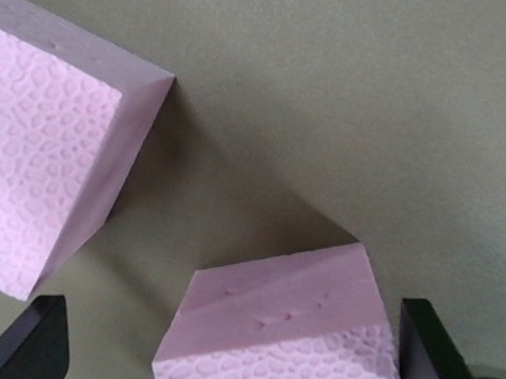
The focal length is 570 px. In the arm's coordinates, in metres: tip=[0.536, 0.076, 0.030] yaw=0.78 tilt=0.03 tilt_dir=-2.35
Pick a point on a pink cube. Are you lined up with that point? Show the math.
Pink cube: pixel (274, 366)
Going straight down, the gripper lands at: (233, 330)
Gap right in the picture: about 0.013 m
Gap up in the picture: about 0.003 m
Picture right, in the arm's axes = (cos(yaw), sin(yaw)) = (cos(0.78), sin(0.78)) = (0.711, 0.703)
Picture up, in the arm's axes = (-sin(yaw), cos(yaw)) = (-0.703, 0.711)
Move = gap right * picture right + gap up * picture up = 0.013 * (0.711, 0.703) + 0.003 * (-0.703, 0.711) = (0.007, 0.011) m
Goal = tip + move = (0.536, 0.076) + (0.007, 0.011) = (0.543, 0.087) m
Length of the move = sqrt(0.007^2 + 0.011^2) = 0.013 m
Lined up (within 0.02 m)? 0.013 < 0.02, so yes
